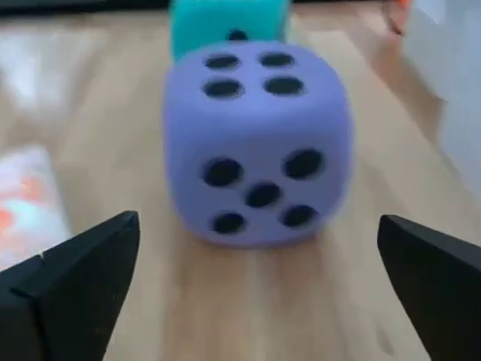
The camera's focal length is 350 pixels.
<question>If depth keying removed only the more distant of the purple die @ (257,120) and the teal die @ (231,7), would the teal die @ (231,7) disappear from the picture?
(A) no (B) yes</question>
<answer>(B)</answer>
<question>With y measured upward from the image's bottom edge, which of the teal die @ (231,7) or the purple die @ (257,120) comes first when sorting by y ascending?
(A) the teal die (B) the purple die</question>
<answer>(B)</answer>
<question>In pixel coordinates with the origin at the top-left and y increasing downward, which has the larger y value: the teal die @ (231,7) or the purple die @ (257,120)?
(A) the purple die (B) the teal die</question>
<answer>(A)</answer>
